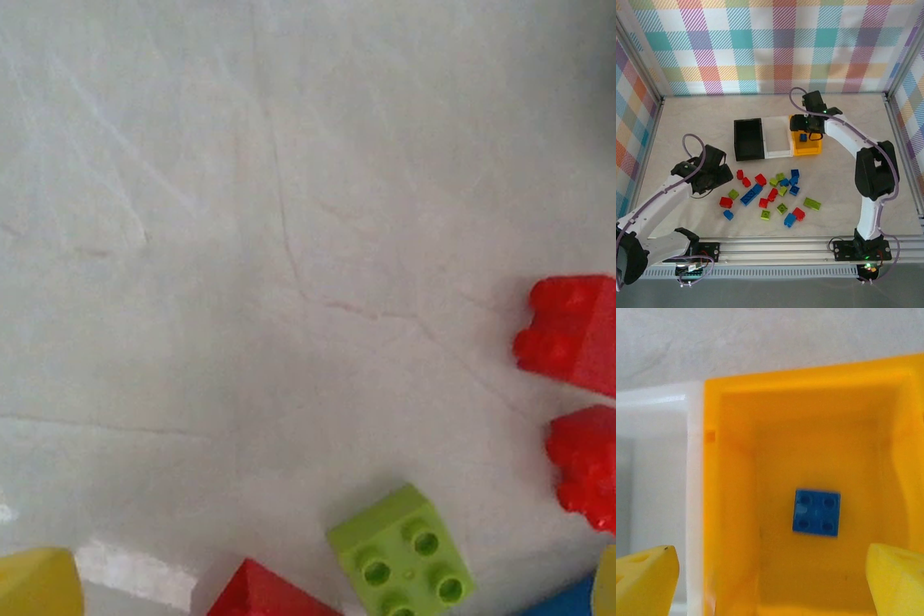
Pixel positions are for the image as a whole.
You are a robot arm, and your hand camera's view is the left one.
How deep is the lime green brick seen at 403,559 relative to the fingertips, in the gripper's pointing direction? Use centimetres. about 6.6 cm
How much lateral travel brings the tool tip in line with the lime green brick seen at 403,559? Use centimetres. right: 2.0 cm
